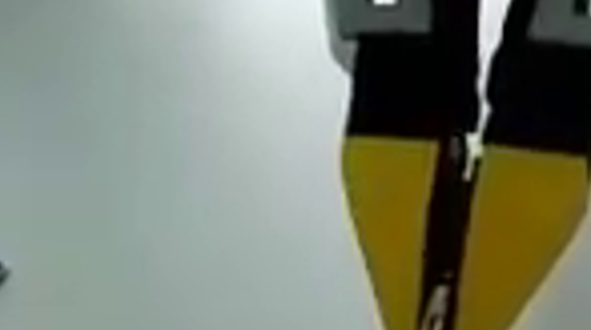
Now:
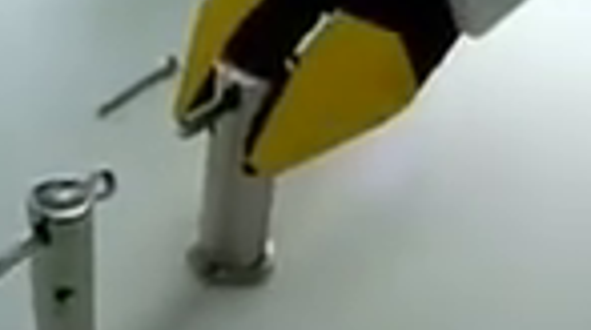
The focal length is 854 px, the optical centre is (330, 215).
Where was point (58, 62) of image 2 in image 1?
out of view
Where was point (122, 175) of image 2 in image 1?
out of view
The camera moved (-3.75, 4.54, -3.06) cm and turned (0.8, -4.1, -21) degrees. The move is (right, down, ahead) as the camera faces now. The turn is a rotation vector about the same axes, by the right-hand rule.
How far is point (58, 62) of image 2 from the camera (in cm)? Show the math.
Same point in image 1: out of view, so can't triangulate
Depth ≈ 34.1 cm
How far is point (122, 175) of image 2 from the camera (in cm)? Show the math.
Same point in image 1: out of view, so can't triangulate
Depth ≈ 28.3 cm
